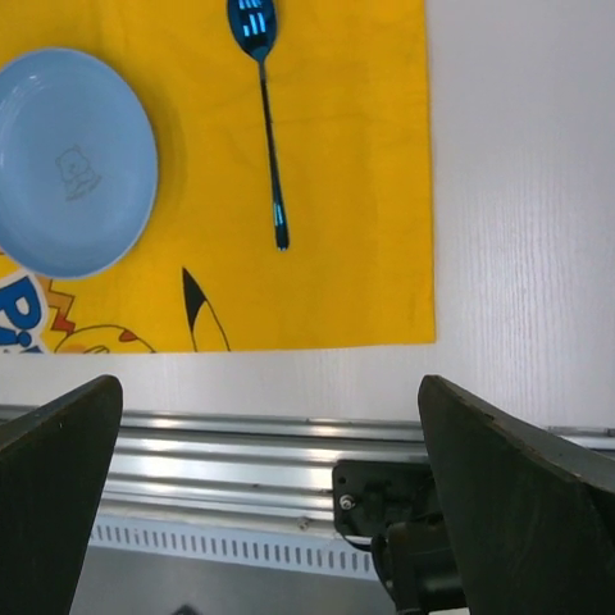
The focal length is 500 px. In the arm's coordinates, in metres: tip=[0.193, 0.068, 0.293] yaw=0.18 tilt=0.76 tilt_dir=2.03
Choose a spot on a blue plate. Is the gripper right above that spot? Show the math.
Blue plate: pixel (63, 159)
Where the gripper would land: (358, 288)
Offset right in the picture ≈ -0.275 m
Offset up in the picture ≈ 0.112 m
Picture right, in the arm's axes = (cos(yaw), sin(yaw)) = (cos(0.18), sin(0.18)) = (0.984, 0.179)
Picture up, in the arm's axes = (-sin(yaw), cos(yaw)) = (-0.179, 0.984)
Move = offset right × picture right + offset up × picture up = -0.275 × (0.984, 0.179) + 0.112 × (-0.179, 0.984) = (-0.291, 0.061) m
New position = tip + move = (0.193, 0.068) + (-0.291, 0.061) = (-0.098, 0.129) m
Distance to move = √((-0.291)² + 0.061²) = 0.297 m
Lined up (within 0.02 m)? 0.297 ≥ 0.02, so no
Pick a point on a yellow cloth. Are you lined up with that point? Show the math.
Yellow cloth: pixel (352, 285)
Where the gripper would land: (358, 288)
Offset right in the picture ≈ -0.005 m
Offset up in the picture ≈ 0.002 m
Picture right, in the arm's axes = (cos(yaw), sin(yaw)) = (cos(0.18), sin(0.18)) = (0.984, 0.179)
Picture up, in the arm's axes = (-sin(yaw), cos(yaw)) = (-0.179, 0.984)
Move = offset right × picture right + offset up × picture up = -0.005 × (0.984, 0.179) + 0.002 × (-0.179, 0.984) = (-0.005, 0.001) m
New position = tip + move = (0.193, 0.068) + (-0.005, 0.001) = (0.188, 0.069) m
Distance to move = √((-0.005)² + 0.001²) = 0.005 m
Lined up (within 0.02 m)? 0.005 < 0.02, so yes
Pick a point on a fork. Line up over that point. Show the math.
Fork: pixel (253, 19)
Where the gripper would land: (358, 288)
Offset right in the picture ≈ -0.084 m
Offset up in the picture ≈ 0.207 m
Picture right, in the arm's axes = (cos(yaw), sin(yaw)) = (cos(0.18), sin(0.18)) = (0.984, 0.179)
Picture up, in the arm's axes = (-sin(yaw), cos(yaw)) = (-0.179, 0.984)
Move = offset right × picture right + offset up × picture up = -0.084 × (0.984, 0.179) + 0.207 × (-0.179, 0.984) = (-0.120, 0.189) m
New position = tip + move = (0.193, 0.068) + (-0.120, 0.189) = (0.073, 0.257) m
Distance to move = √((-0.120)² + 0.189²) = 0.224 m
Lined up before moving (within 0.02 m)? 0.224 ≥ 0.02, so no
